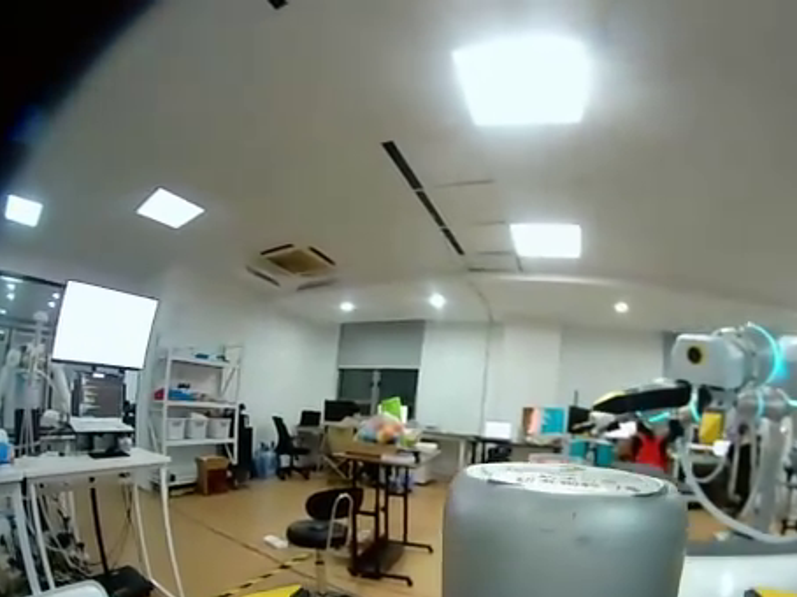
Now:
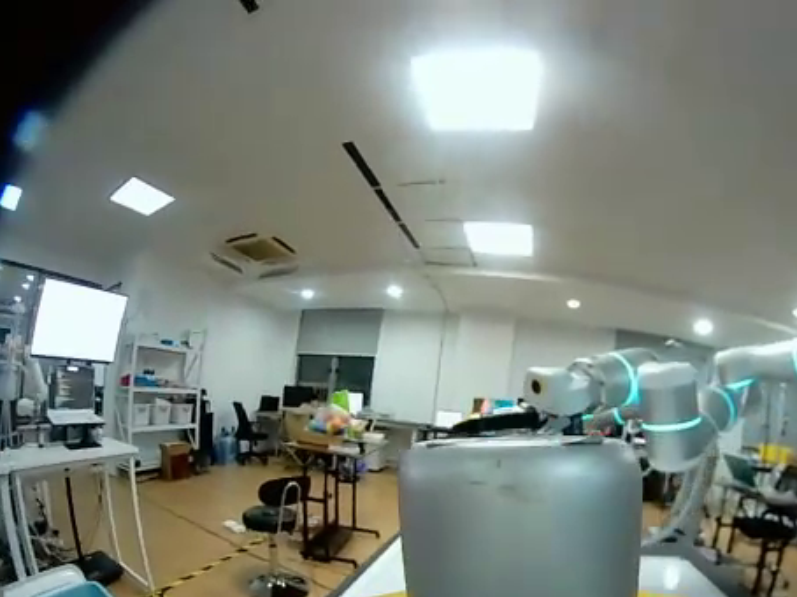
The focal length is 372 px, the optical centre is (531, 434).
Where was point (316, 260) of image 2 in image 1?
[356, 271]
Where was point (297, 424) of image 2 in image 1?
[341, 437]
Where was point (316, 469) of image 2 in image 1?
[362, 483]
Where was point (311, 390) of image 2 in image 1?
[353, 404]
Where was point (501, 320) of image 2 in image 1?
[547, 327]
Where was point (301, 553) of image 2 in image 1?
[349, 571]
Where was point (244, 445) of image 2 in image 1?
[285, 459]
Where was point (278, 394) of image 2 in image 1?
[319, 408]
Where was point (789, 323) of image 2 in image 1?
out of view
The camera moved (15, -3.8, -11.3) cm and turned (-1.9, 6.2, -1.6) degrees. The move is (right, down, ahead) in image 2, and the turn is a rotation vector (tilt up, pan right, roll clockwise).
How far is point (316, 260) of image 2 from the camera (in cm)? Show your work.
In image 1: (356, 271)
Lens distortion: too large to triangulate
Depth by eye: about 339.5 cm
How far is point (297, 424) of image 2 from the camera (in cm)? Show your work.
In image 1: (341, 437)
Lens distortion: too large to triangulate
Depth by eye: about 437.4 cm
